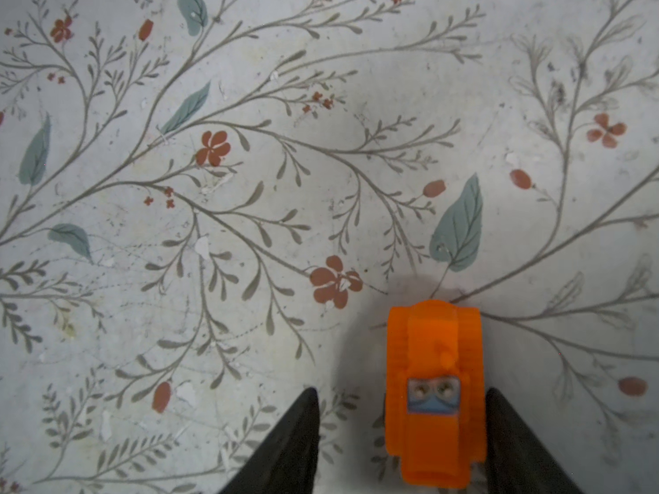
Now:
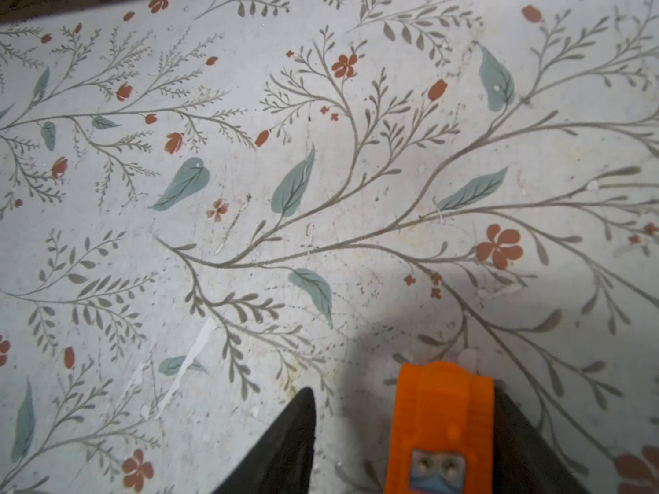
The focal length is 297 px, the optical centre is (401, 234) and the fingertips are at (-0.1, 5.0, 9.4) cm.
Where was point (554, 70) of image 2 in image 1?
out of view
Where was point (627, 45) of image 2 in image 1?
out of view
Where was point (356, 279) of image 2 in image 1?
[105, 216]
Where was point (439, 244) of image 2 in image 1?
[167, 163]
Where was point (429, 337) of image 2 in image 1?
[171, 240]
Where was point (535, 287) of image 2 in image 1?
[243, 171]
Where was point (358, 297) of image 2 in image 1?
[110, 230]
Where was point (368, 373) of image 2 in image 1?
[128, 288]
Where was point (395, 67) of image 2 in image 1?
[106, 19]
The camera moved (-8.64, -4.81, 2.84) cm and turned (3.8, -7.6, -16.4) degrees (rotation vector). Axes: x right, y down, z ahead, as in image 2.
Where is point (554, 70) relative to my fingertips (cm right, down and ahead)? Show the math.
Match in image 1: out of view, so can't triangulate
Depth ≈ 11.9 cm
Right of the camera ≈ 6.2 cm
Down from the camera ≈ -6.2 cm
From the fingertips = (right, down, depth) - fingertips = (6.2, -6.2, 11.9) - (-0.1, 5.0, 9.4) = (6.3, -11.2, 2.5) cm
Between the fingers? no
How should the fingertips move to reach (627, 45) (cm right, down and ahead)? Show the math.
Match in image 1: out of view, so can't triangulate
Depth ≈ 11.5 cm
Right of the camera ≈ 8.8 cm
Down from the camera ≈ -6.9 cm
From the fingertips = (right, down, depth) - fingertips = (8.8, -6.9, 11.5) - (-0.1, 5.0, 9.4) = (8.9, -11.9, 2.1) cm
Between the fingers? no
